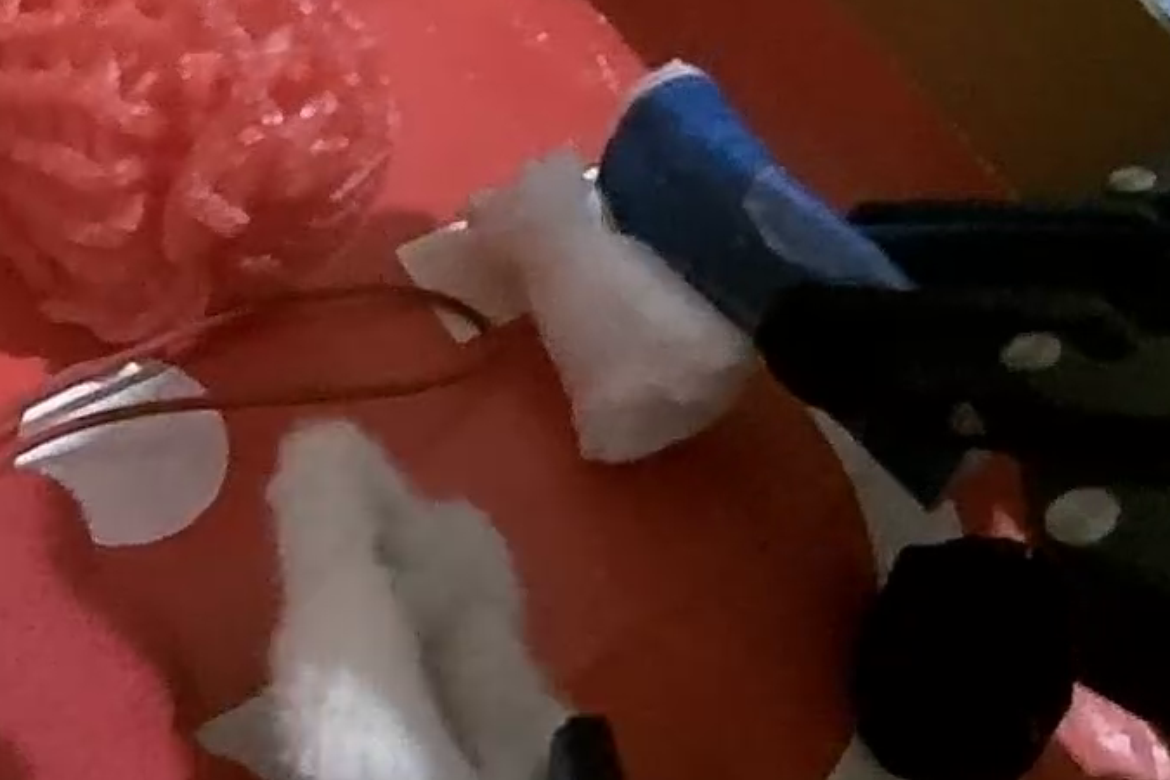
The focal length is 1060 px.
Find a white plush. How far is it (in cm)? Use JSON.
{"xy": [645, 354], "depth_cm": 15.1}
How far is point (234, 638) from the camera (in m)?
0.142
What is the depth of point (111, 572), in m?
0.142
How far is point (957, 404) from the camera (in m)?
0.113
